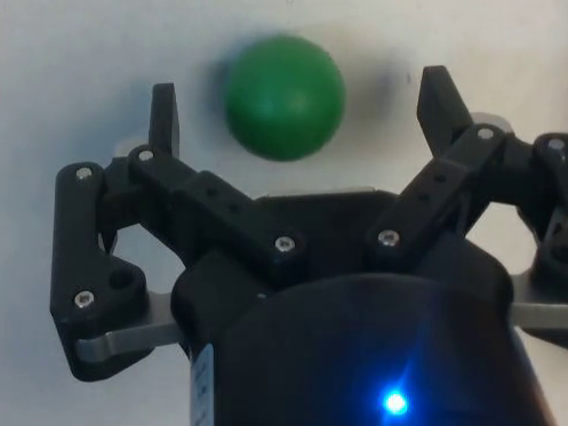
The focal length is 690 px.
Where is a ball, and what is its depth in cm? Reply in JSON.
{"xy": [285, 98], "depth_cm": 22.4}
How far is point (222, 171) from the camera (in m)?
0.30
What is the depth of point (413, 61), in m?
0.26
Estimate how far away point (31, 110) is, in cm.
27.6
